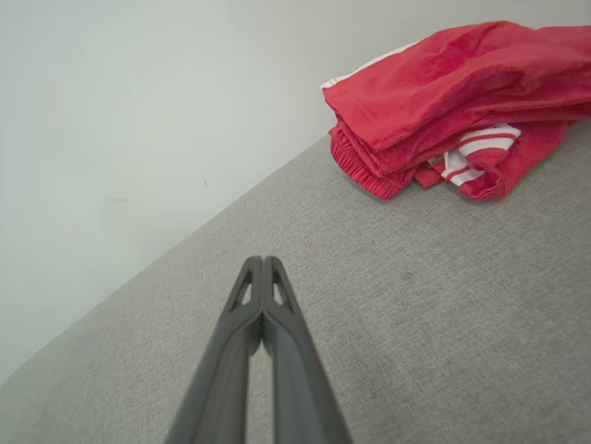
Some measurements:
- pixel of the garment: (464,105)
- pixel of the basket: not visible
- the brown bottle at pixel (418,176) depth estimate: no brown bottle in view
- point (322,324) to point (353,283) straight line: 3.3 cm
